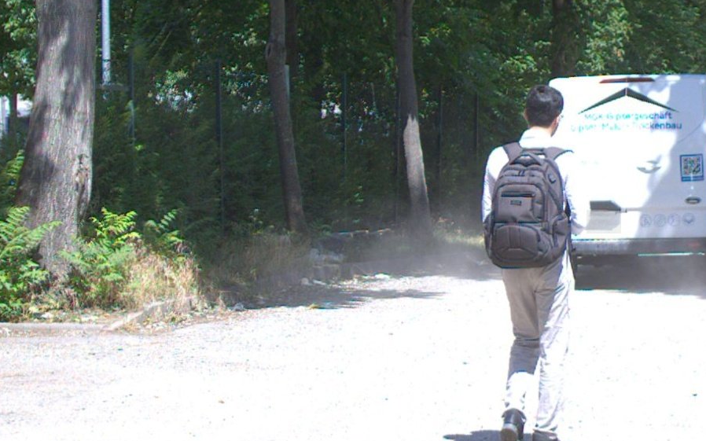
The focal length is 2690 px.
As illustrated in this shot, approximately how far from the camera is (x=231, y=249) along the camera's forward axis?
25076 millimetres

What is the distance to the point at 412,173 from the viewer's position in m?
34.7

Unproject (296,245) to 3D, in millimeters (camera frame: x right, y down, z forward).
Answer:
(-531, 241, 25597)

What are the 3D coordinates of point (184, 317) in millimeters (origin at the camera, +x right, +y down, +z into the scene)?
(-1337, 758, 21373)

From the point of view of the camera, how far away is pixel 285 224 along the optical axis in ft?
91.3

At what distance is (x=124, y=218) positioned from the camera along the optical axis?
22.8m

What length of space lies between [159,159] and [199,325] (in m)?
3.42

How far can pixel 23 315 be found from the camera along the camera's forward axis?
20.8 metres

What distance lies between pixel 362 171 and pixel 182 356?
1277 centimetres

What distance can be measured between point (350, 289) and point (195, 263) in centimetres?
307

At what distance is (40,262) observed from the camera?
20.9m

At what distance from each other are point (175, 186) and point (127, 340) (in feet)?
16.0

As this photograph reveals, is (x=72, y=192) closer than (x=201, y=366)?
No

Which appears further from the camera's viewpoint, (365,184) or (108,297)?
(365,184)

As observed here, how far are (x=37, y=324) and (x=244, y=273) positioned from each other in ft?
12.2

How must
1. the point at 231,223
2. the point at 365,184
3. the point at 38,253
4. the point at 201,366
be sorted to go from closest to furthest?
1. the point at 201,366
2. the point at 38,253
3. the point at 231,223
4. the point at 365,184

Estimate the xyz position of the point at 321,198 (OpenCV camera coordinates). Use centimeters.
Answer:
(-31, -22, 2761)

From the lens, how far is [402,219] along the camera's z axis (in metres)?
34.3

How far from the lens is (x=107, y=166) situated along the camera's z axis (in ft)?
70.3

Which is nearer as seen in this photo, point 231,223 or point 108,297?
point 108,297

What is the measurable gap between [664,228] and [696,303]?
1.56 metres

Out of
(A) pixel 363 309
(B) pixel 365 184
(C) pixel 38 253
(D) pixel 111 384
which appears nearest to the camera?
(D) pixel 111 384

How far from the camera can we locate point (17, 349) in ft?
63.8
